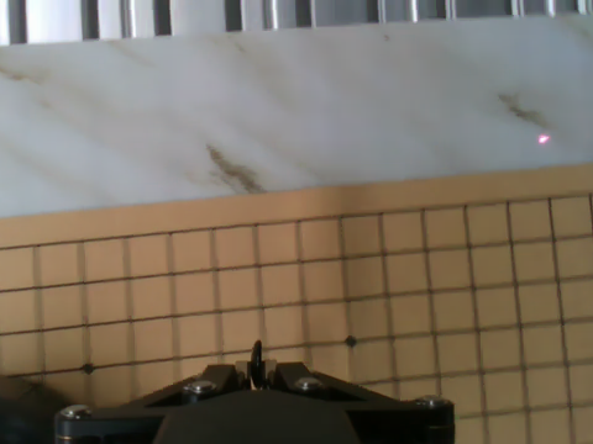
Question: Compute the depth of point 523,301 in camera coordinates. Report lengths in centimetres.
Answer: Looks like 31.7 cm.

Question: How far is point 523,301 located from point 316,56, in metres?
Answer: 0.178 m

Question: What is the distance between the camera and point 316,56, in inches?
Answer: 12.3 in, roughly.

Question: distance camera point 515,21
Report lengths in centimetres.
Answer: Maybe 32.4 cm.

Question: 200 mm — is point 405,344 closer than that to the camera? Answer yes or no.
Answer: No.

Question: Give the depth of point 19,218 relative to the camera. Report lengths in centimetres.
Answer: Depth: 29.4 cm.

